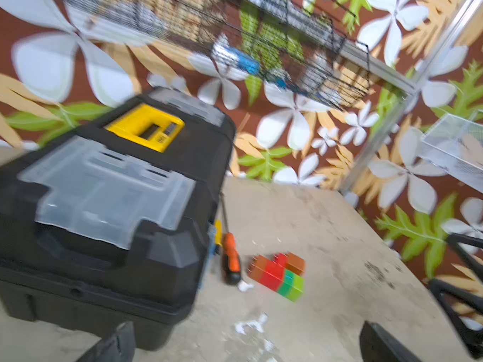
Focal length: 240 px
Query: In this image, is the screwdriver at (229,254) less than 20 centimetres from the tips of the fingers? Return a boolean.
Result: false
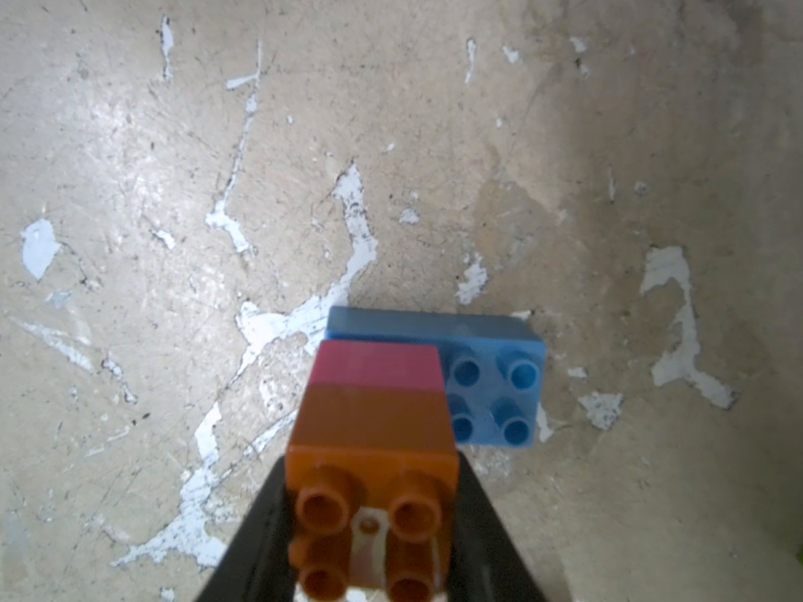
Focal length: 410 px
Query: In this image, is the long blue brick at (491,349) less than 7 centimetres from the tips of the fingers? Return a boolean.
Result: true
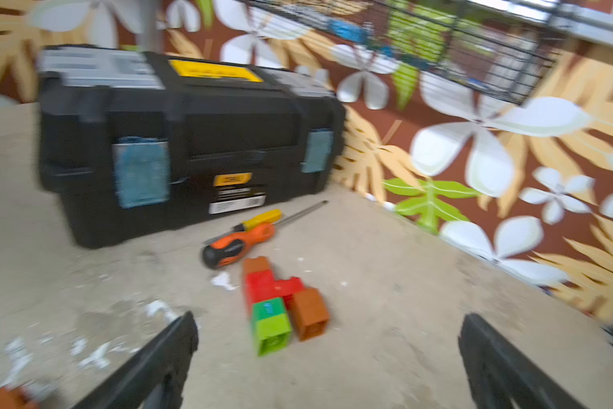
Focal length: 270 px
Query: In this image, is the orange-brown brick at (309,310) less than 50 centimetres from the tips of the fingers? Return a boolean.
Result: true
